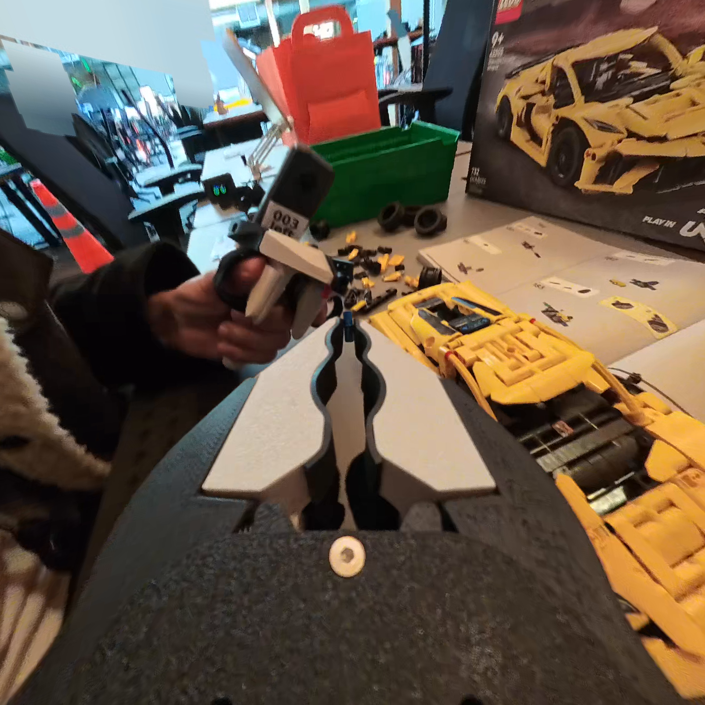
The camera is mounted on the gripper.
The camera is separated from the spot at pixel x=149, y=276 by 29 cm.
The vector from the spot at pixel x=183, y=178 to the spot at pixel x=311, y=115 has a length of 65 cm.
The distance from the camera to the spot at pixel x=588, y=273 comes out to 32 cm.
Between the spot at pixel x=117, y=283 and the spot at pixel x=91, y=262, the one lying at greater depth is the spot at pixel x=91, y=262.
